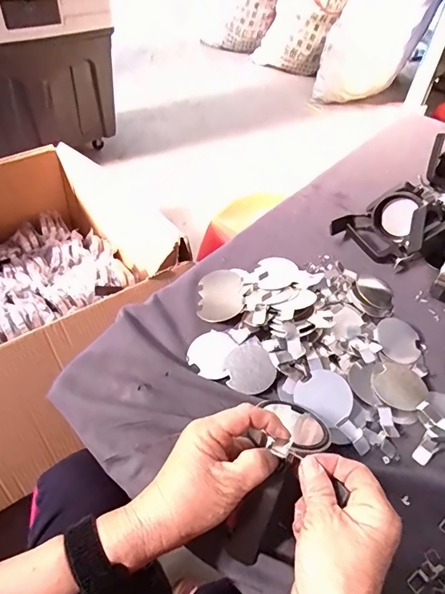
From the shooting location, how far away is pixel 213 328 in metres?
0.460

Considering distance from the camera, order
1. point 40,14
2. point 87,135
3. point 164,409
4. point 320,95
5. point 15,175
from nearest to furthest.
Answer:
point 164,409 → point 15,175 → point 40,14 → point 87,135 → point 320,95

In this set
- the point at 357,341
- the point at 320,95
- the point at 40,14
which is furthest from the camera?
the point at 320,95

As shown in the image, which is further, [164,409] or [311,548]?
[164,409]

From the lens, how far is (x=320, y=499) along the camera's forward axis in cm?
28.5

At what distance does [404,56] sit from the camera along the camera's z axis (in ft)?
6.730

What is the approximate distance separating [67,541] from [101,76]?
1.610 m

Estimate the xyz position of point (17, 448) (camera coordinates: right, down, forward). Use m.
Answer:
(-0.290, 0.213, 0.577)

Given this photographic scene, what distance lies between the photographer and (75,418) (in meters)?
0.393

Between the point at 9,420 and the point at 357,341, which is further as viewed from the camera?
the point at 9,420

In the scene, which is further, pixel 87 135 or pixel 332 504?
pixel 87 135

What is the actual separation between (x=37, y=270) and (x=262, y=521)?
30.84 inches

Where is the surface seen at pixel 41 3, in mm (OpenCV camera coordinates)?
(-540, -875, 1220)

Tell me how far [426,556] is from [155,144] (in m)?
1.826

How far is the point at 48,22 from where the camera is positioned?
1.260m

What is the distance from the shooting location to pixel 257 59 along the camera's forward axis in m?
2.471

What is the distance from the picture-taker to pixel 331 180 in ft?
2.360

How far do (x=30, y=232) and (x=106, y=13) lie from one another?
0.895 m

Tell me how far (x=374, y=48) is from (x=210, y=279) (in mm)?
2046

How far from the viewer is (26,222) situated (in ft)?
3.274

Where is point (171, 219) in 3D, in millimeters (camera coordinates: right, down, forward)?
(-177, -270, 1420)

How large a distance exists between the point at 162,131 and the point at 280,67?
3.610 feet

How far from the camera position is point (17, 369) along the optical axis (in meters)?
0.581
